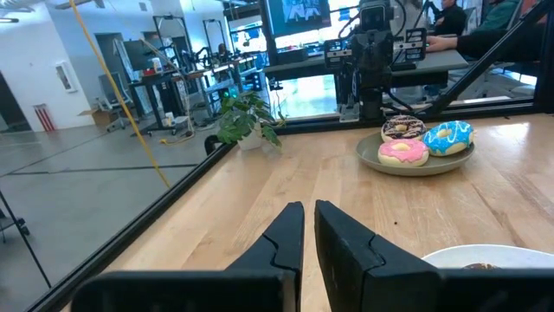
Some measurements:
Prompt: Which way is the grey plate at (439, 165) from the fingertips, left or right, and how far?
Response: Probably 0.233 metres right.

Prompt: Q: how far are the fingertips from the tiny blue donut at (448, 138)?
Response: Approximately 0.447 metres.

Prompt: How far must I push the gripper forward so the fingertips line up with the grey plate at (439, 165)?
Response: About 0.300 metres.

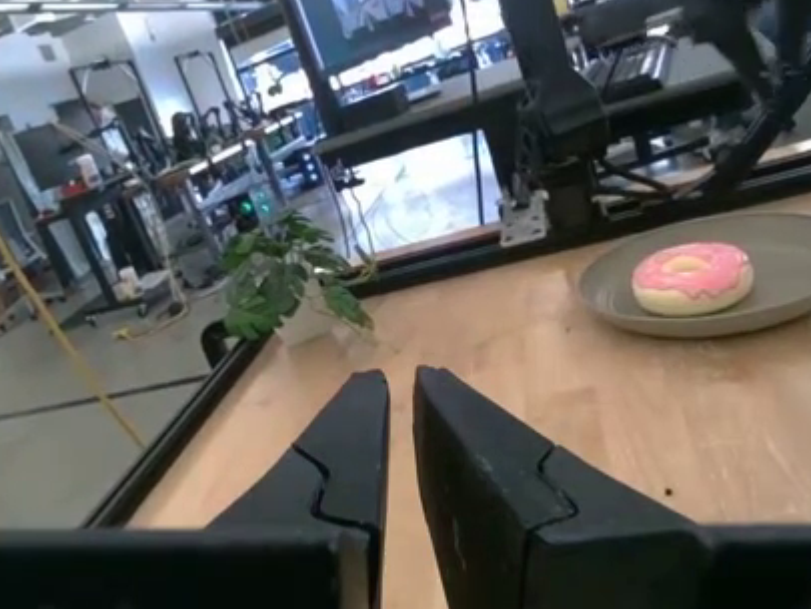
Prompt: Which way is the small red-iced donut at (693, 277) from the fingertips, left or right, and how far?
Response: Probably 0.241 metres right.

Prompt: How far must I push the gripper forward so the fingertips line up with the small red-iced donut at (693, 277)?
Response: About 0.325 metres.

